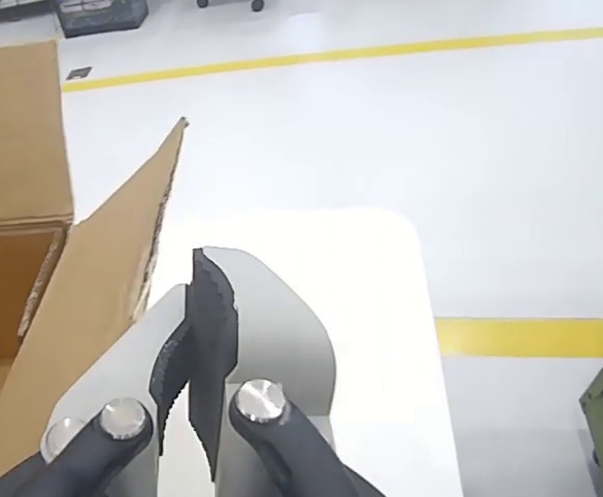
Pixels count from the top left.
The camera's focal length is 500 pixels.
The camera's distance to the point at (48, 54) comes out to 30.4 centimetres.
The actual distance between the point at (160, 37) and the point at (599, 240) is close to 214.0 centimetres.
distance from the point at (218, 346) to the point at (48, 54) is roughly 28.9 centimetres
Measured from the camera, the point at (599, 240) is 135.2 centimetres away.
